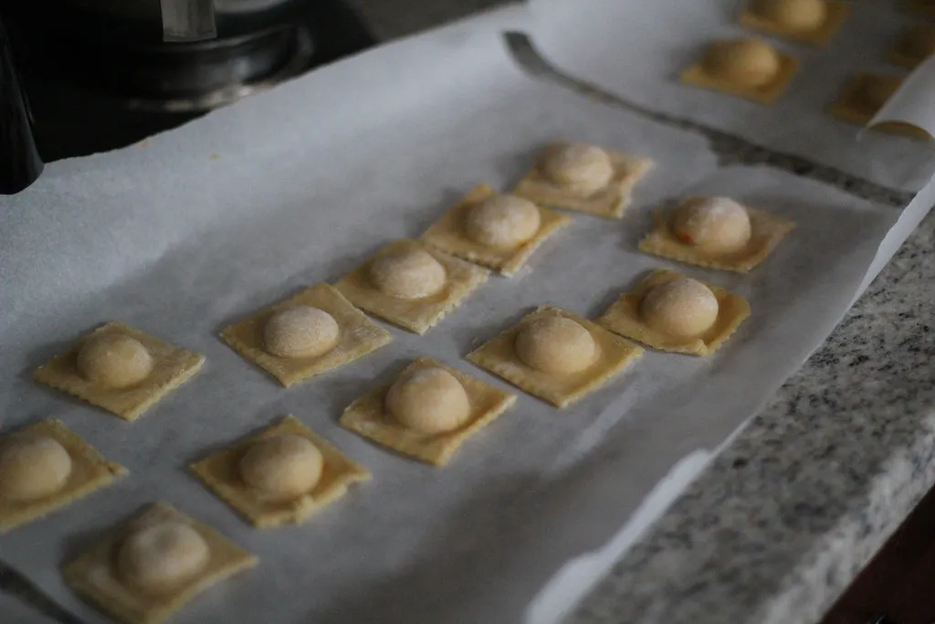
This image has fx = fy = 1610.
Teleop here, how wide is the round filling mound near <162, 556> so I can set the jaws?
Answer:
~3.1 centimeters.
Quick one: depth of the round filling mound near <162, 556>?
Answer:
~53.7 centimeters.
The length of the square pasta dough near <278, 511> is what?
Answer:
~6.0 centimeters.
